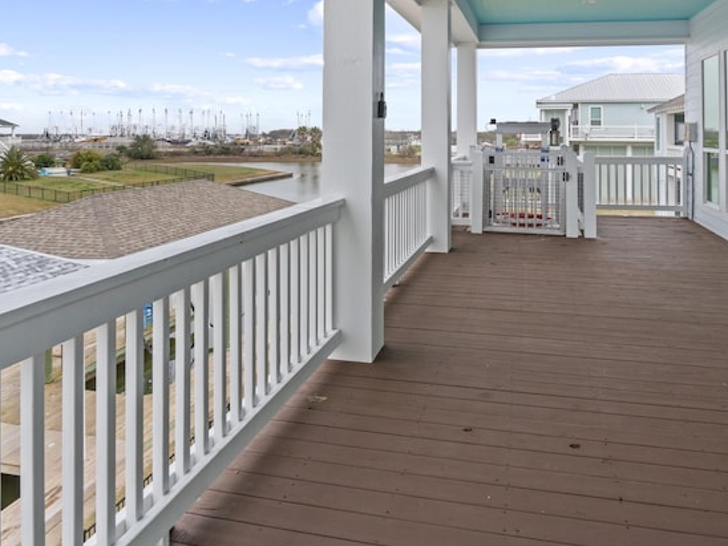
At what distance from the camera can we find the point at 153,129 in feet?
4.02

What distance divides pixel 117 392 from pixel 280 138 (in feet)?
2.67

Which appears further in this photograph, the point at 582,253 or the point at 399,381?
the point at 582,253

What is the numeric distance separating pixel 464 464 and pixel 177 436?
1021 mm

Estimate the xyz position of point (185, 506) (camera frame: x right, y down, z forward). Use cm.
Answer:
(-52, 69, 198)

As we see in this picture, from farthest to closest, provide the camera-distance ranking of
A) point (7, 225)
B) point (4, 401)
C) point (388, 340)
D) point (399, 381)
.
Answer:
point (388, 340), point (399, 381), point (4, 401), point (7, 225)

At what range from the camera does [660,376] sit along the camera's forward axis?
3229mm

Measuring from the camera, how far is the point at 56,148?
1.06 meters

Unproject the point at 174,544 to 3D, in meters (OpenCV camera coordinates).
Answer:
(-0.54, 0.78, 1.94)

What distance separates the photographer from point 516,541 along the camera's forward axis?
1920 millimetres

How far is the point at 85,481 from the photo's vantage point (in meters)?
1.72

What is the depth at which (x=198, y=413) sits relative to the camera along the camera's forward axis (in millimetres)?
2140

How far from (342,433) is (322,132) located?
1.43 metres

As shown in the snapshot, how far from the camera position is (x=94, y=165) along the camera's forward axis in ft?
3.79

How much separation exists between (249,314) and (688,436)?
69.6 inches

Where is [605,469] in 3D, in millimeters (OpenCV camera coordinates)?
(854, 696, 2333)

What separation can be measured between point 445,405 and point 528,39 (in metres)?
7.79

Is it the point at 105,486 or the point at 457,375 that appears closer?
the point at 105,486

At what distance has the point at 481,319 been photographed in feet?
14.2

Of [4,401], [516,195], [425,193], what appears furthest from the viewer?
[516,195]

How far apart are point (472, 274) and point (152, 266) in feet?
14.2

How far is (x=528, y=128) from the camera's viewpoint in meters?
7.95

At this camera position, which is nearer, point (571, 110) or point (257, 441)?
point (257, 441)
